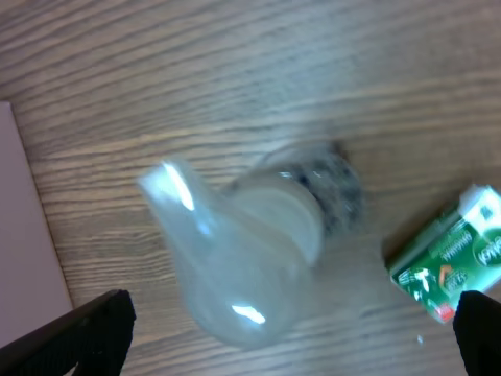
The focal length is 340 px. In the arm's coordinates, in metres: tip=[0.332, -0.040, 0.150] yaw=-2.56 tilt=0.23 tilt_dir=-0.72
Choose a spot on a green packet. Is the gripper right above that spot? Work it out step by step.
Green packet: at (481, 239)
Where the gripper would land: (303, 189)
Offset right in the picture ≈ 0.116 m
Offset up in the picture ≈ -0.025 m
Picture right, in the arm's axes = (cos(yaw), sin(yaw)) = (cos(-2.56), sin(-2.56)) = (-0.836, -0.549)
Picture up, in the arm's axes = (-sin(yaw), cos(yaw)) = (0.549, -0.836)
Move = offset right · picture right + offset up · picture up = 0.116 · (-0.836, -0.549) + (-0.025) · (0.549, -0.836) = (-0.111, -0.043) m
New position = tip + move = (0.332, -0.040) + (-0.111, -0.043) = (0.221, -0.083) m
Length of the move = √((-0.111)² + (-0.043)²) = 0.119 m
Lined up (within 0.02 m)? 0.119 ≥ 0.02, so no
